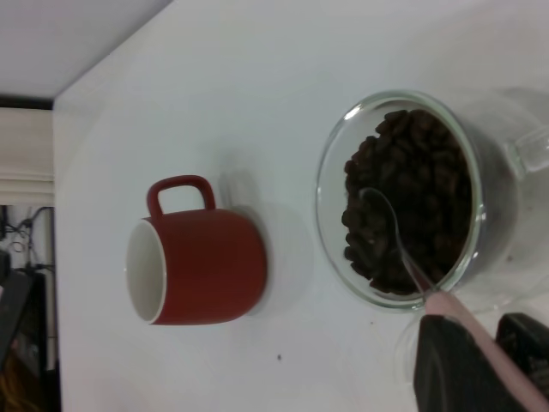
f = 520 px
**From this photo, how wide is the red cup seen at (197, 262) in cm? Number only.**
10.8

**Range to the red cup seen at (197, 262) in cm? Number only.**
37.4

